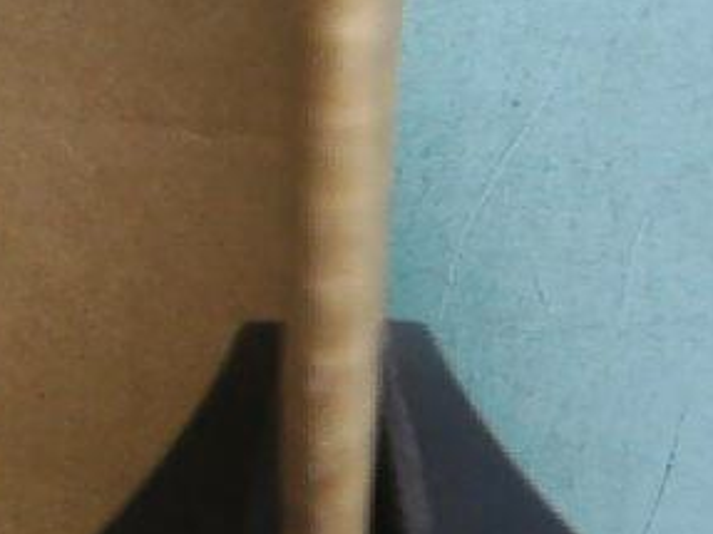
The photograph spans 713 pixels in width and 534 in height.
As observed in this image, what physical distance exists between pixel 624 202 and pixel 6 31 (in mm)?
228

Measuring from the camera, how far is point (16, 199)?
0.175 m

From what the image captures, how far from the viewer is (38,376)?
0.607 ft

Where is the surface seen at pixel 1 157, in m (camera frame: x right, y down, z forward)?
(-0.051, -0.015, 0.173)

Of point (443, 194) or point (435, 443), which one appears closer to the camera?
point (435, 443)

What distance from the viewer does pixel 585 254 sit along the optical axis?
0.354m

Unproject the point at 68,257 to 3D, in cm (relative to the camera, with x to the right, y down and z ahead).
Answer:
(-4.2, -0.1, 17.8)

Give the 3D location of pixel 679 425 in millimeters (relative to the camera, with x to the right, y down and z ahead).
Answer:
(88, 42, 348)

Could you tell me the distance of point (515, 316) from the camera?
35.2 cm

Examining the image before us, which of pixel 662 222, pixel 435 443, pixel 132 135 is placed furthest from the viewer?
pixel 662 222

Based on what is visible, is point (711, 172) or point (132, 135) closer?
point (132, 135)

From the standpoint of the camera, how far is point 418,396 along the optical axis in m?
0.106

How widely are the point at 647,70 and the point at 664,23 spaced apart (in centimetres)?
1.6

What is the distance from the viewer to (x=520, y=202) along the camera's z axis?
356 millimetres

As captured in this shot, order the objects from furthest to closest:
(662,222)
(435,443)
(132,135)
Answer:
(662,222) > (132,135) > (435,443)

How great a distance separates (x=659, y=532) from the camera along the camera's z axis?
345 millimetres

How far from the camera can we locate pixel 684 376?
350 millimetres

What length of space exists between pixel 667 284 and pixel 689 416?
0.036m

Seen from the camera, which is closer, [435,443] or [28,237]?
[435,443]

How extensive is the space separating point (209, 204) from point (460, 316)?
189 millimetres

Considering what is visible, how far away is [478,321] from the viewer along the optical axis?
35.2 centimetres

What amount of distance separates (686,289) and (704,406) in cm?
3.2

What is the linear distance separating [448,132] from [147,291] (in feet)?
0.636
